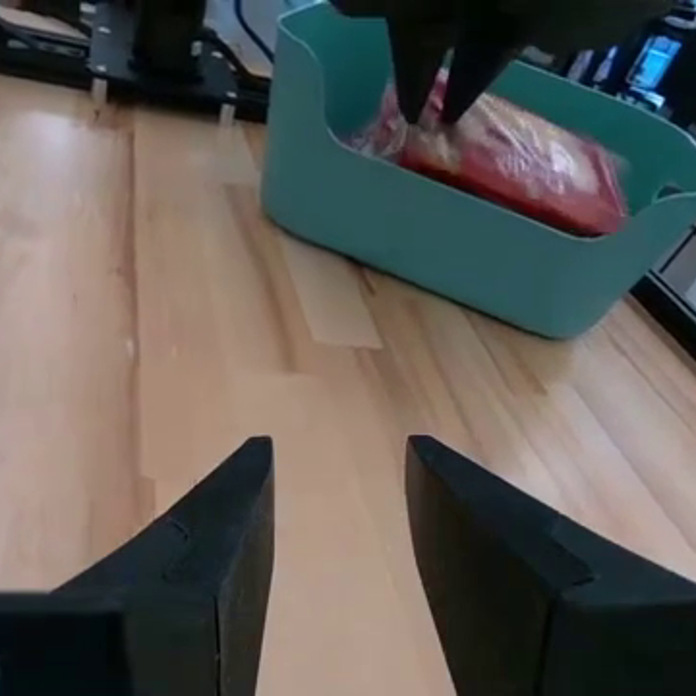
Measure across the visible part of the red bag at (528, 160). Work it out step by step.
Physical size ≈ 15.2 cm
Edge pixels: (382, 103), (621, 197)
Size in the image = √((621 − 382)² + (197 − 103)²) = 257 px
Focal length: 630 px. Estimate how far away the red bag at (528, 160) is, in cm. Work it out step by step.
Distance from the camera = focal length × physical size / size in the image = 630 × 15.2 / 257 = 37.3 cm
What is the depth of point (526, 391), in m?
0.355
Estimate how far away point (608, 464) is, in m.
0.323
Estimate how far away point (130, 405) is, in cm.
26.8
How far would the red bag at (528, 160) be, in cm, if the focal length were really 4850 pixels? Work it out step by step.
Distance from the camera = focal length × physical size / size in the image = 4850 × 15.2 / 257 = 286.8 cm
